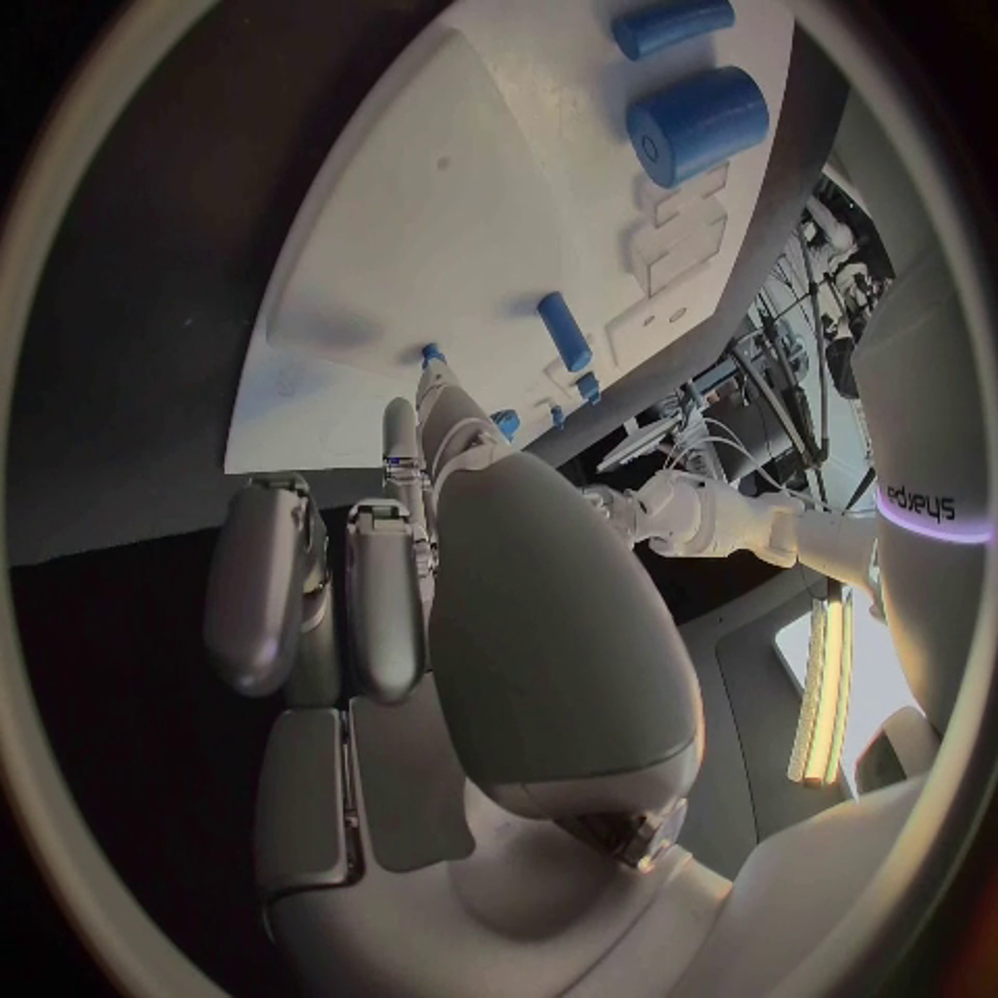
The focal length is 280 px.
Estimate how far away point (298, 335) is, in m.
0.095
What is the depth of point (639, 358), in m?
0.313
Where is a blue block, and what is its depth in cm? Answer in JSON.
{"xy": [562, 327], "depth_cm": 13.9}
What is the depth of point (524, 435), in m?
0.395
